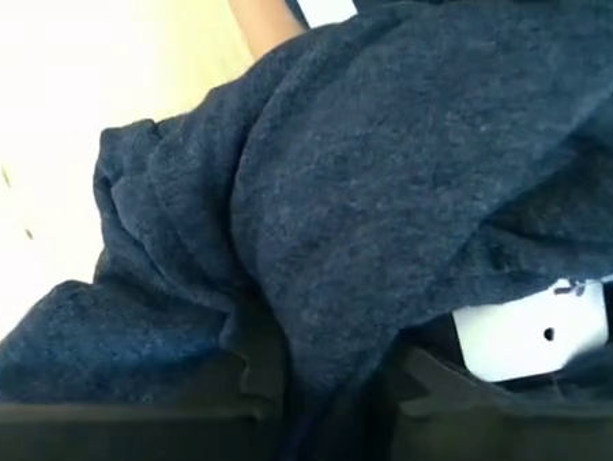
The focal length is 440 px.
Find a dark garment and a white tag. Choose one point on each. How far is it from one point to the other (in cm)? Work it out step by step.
Dark garment: pixel (440, 161), depth ≈ 7.5 cm
White tag: pixel (525, 334), depth ≈ 8.5 cm
Gap across the image ≈ 3.8 cm
Depth gap = 8.5 − 7.5 = 1.0 cm
Straight-line distance = √(gap across the image² + depth gap²) = √(3.8² + 1.0²) = 3.9 cm
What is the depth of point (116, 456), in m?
0.034
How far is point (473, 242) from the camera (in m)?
0.080
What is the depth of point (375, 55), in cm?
8.3
